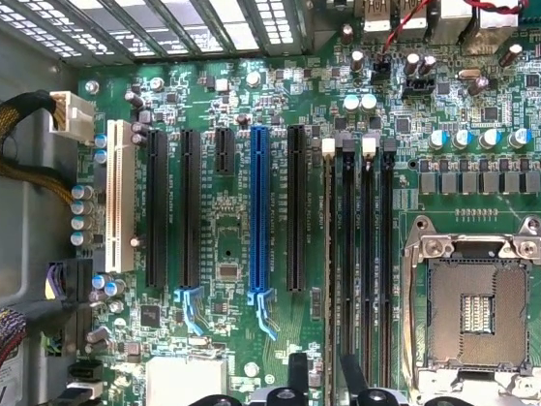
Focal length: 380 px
Q: If the ram stays put and the CPU socket is nudged sideways toward it, is the CPU socket nudged left or right?
A: left
Q: Turn this photo 90° to the right: does the ram end up below or above the CPU socket?
A: above
